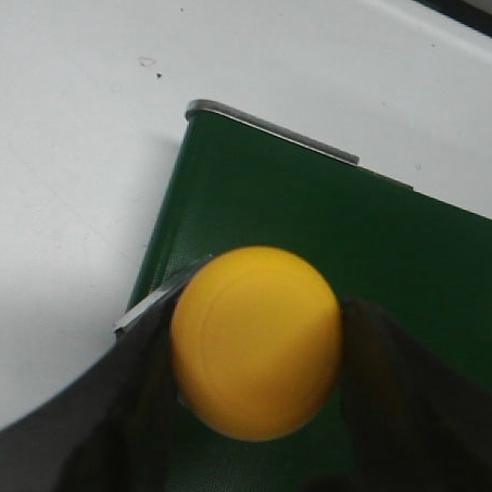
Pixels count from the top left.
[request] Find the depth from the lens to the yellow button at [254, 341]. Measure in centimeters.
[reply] It's roughly 11.1 centimeters from the lens.
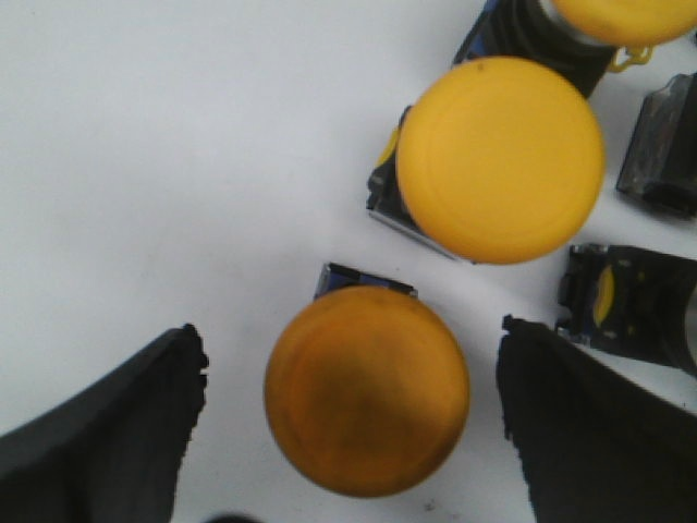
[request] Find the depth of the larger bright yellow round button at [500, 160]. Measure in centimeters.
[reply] It's roughly 9.9 centimeters from the lens.
